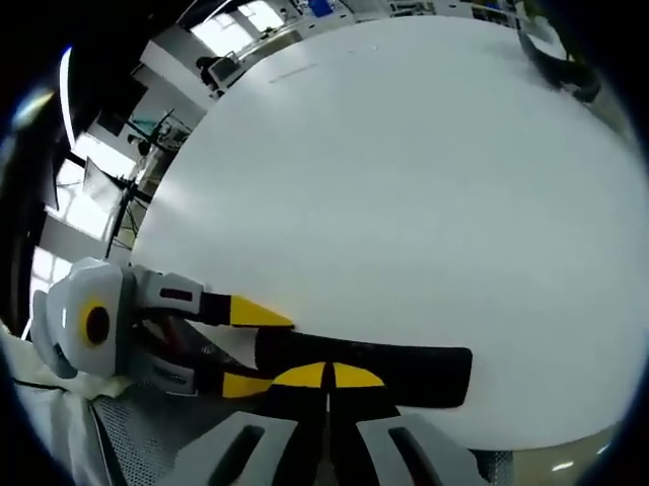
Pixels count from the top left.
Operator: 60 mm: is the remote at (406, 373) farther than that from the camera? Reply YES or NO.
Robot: YES
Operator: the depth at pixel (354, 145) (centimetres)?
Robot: approx. 19.8 cm
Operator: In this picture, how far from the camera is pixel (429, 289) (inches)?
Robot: approx. 5.1 in
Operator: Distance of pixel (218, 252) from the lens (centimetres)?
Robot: approx. 24.2 cm
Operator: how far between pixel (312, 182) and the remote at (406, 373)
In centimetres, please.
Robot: approx. 18.5 cm
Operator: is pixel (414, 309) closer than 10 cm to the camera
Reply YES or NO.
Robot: NO
